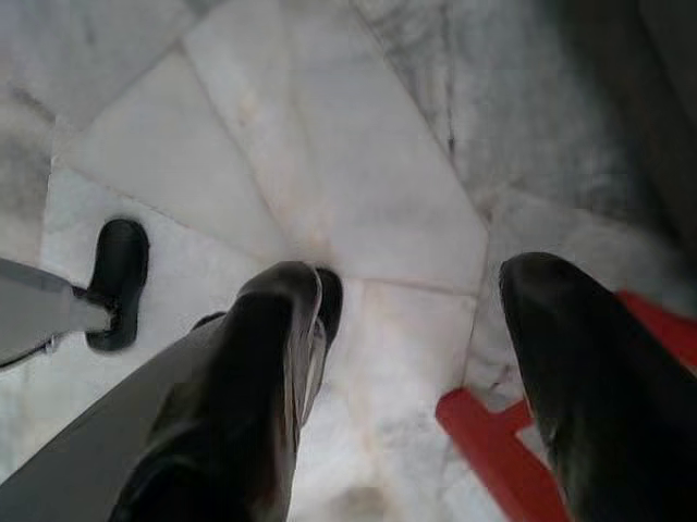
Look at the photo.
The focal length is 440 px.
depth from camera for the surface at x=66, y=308 Looks like 16.7 inches.
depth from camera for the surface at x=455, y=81 Looks like 24.4 inches.
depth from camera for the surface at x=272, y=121 Looks like 24.4 inches.
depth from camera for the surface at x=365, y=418 Looks like 26.2 inches.
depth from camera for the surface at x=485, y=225 Looks like 25.2 inches.
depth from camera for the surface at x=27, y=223 Looks like 24.7 inches.
